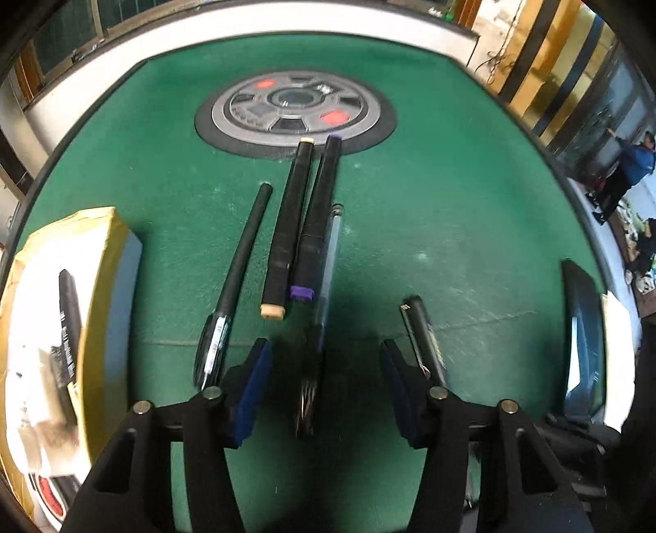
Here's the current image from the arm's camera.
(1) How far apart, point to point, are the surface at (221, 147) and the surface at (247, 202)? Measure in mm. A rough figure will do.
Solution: About 75 mm.
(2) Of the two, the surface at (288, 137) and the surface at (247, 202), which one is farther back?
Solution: My answer is the surface at (288, 137).
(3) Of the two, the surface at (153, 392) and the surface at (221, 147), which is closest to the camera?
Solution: It's the surface at (153, 392).
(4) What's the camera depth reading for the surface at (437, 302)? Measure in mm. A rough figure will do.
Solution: Estimated at 152 mm.
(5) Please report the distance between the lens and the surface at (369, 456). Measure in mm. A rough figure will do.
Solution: Its depth is about 111 mm.
